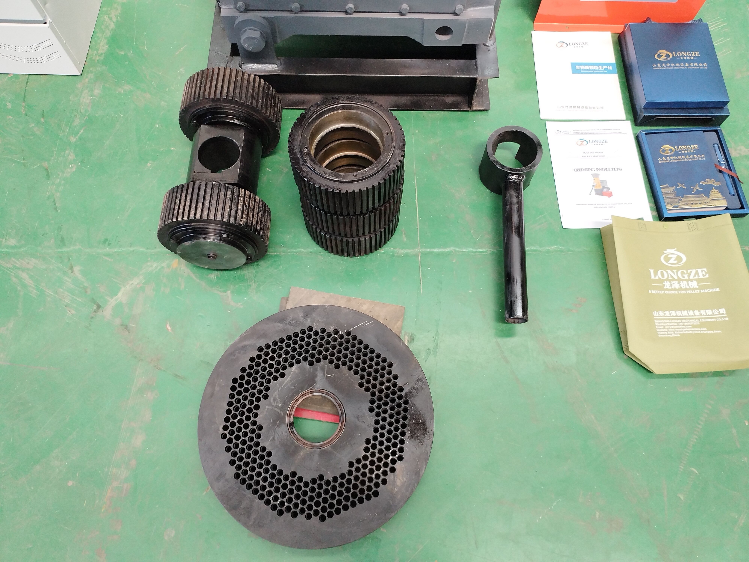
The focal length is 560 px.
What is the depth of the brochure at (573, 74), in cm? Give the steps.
Opposite edges: (536, 74), (618, 75)
Actual span: about 21.3 cm
Apparent span = sqrt((618 - 536)^2 + (75 - 74)^2) = 82 px
Depth = focal length * actual span / apparent span = 560 * 21.3 / 82 = 145.5 cm
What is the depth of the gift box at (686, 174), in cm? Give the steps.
Opposite edges: (639, 132), (748, 213)
Actual span: about 32.3 cm
Apparent span = sqrt((748 - 639)^2 + (213 - 132)^2) = 136 px
Depth = focal length * actual span / apparent span = 560 * 32.3 / 136 = 133.0 cm
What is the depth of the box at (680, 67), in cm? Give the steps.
Opposite edges: (624, 72), (721, 72)
Actual span: about 24.4 cm
Apparent span = 721 - 624 = 97 px
Depth = focal length * actual span / apparent span = 560 * 24.4 / 97 = 140.9 cm
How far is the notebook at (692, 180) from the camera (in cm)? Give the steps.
Opposite edges: (638, 133), (748, 213)
Actual span: about 32.3 cm
Apparent span = sqrt((748 - 638)^2 + (213 - 133)^2) = 136 px
Depth = focal length * actual span / apparent span = 560 * 32.3 / 136 = 133.0 cm
